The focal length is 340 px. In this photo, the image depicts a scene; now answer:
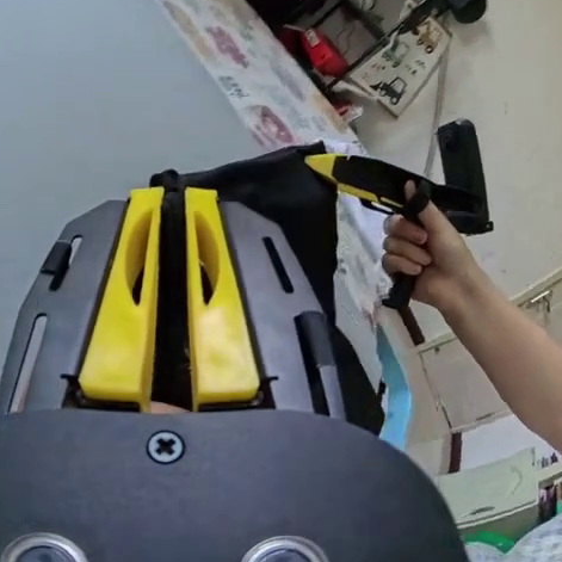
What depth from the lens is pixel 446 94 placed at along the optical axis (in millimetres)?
2305

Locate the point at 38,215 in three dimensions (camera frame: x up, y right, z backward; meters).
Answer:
(0.041, -0.177, -0.201)

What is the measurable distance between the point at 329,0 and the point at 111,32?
270.1 cm

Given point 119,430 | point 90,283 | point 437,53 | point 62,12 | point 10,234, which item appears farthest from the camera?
point 437,53

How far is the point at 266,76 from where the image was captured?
2.876 feet

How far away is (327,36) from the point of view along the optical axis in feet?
7.585

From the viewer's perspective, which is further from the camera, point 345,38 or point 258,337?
point 345,38

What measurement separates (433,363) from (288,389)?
3618 mm

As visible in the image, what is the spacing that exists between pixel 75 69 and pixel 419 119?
276.5cm

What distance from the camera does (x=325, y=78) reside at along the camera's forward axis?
2.129 metres

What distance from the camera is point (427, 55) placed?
214.6cm

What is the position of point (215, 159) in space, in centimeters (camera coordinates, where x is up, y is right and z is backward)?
(16.7, -8.7, -43.7)

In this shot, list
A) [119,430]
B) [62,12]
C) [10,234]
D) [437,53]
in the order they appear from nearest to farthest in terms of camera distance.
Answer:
[119,430] < [10,234] < [62,12] < [437,53]

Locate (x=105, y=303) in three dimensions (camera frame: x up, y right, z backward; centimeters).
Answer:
(-0.7, -4.1, -7.4)

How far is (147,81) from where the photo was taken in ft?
1.209

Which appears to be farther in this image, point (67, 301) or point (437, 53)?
point (437, 53)

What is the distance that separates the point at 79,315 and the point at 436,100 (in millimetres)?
2966

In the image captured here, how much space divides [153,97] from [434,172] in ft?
8.775

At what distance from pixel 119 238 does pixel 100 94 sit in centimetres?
31.1

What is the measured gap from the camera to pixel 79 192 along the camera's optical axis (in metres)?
0.237

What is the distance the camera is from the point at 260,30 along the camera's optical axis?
1147mm

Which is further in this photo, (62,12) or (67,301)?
(62,12)

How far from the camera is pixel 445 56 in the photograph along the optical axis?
7.142 feet
